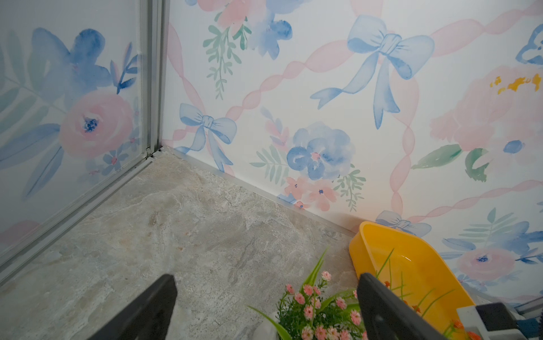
Find the depth of point (402, 72). Give it in inches.
=> About 13.5 in.
Can you estimate how far point (402, 72) is from point (308, 33)? Give it in inches.
=> About 7.1 in.
Point (367, 23) and point (365, 208): how much farther off is the second one? Give it in inches.
=> About 7.4 in.
Let me check the distance from point (367, 23) to point (244, 310). Give it in inches.
=> About 18.8 in.
